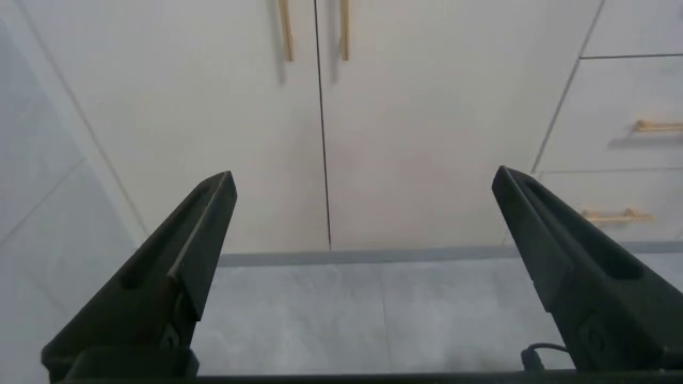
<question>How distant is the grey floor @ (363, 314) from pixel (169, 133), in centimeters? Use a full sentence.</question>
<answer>Taking depth into account, pixel (169, 133) and the grey floor @ (363, 314) are 58.0 centimeters apart.</answer>
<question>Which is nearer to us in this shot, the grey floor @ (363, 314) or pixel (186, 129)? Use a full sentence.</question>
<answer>For the grey floor @ (363, 314) versus pixel (186, 129), closer to the camera is pixel (186, 129).</answer>
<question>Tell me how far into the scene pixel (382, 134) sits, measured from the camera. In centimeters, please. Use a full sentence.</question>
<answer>The distance between the camera and pixel (382, 134) comes out to 63.3 centimeters.</answer>
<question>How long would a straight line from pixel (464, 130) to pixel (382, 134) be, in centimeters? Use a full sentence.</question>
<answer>The actual distance between pixel (464, 130) and pixel (382, 134) is close to 15.2 centimeters.</answer>
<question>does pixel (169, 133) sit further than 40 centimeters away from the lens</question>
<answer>Yes</answer>
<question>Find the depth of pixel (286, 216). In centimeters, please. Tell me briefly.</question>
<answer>The camera is separated from pixel (286, 216) by 75.8 centimeters.</answer>
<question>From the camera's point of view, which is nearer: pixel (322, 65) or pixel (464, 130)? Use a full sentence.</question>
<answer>Of pixel (322, 65) and pixel (464, 130), the one in front from the camera's view is pixel (322, 65).</answer>
